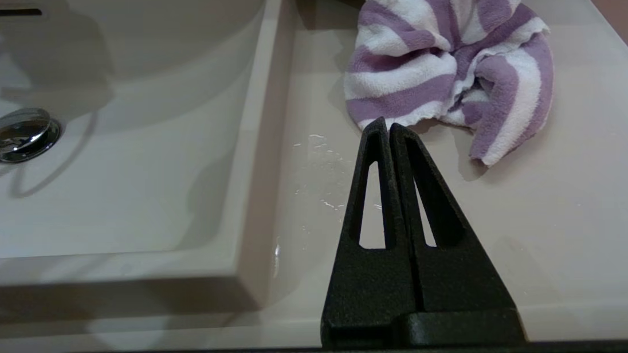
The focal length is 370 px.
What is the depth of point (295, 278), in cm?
24.4
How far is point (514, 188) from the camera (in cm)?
28.0
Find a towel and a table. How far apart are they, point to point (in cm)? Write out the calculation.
Towel: at (448, 48), depth: about 31.5 cm
Table: at (598, 181), depth: about 28.0 cm
Difference in the image plane: about 15.4 cm
Depth difference = 31.5 - 28.0 = 3.5 cm
Distance = sqrt(difference in the image plane^2 + depth difference^2) = sqrt(15.4^2 + 3.5^2) = 15.8 cm
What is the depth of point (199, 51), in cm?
41.2
